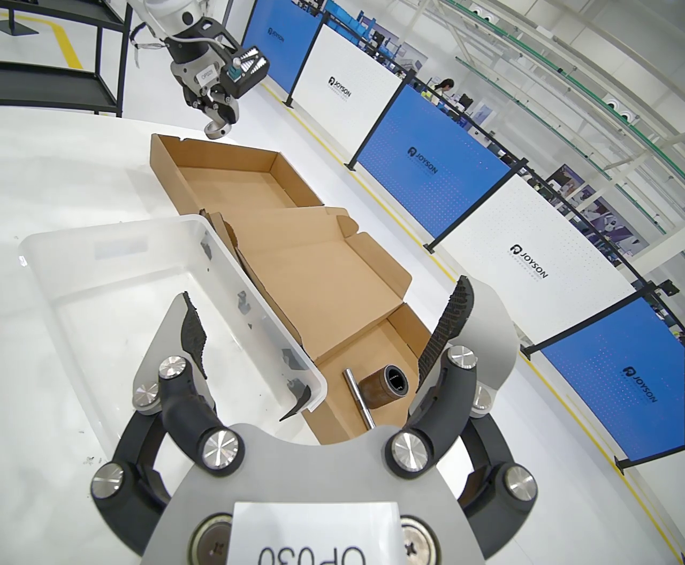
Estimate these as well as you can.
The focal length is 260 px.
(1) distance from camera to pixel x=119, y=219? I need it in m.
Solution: 0.41 metres
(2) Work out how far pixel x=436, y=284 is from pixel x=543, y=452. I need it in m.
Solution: 1.39 metres
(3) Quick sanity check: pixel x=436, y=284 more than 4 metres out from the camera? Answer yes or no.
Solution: no
